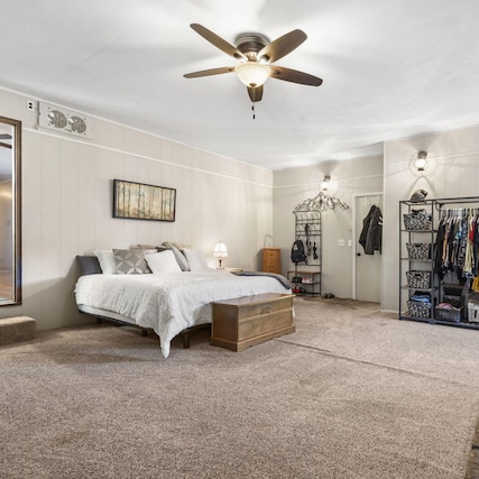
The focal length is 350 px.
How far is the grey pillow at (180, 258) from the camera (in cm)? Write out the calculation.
Edges: (173, 245), (187, 271)
Actual size ~ 42.7 cm
Apparent size = sqrt((187 - 173)**2 + (271 - 245)**2) = 30 px
Depth = focal length * actual size / apparent size = 350 * 42.7 / 30 = 498.2 cm
